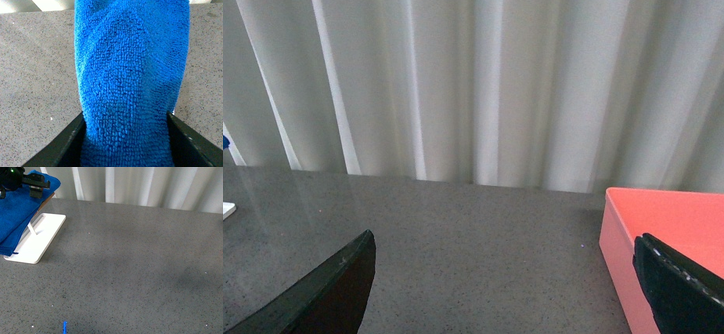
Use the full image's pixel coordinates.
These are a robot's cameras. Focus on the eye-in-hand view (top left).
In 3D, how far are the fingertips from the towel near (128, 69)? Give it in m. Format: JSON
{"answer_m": 0.040}
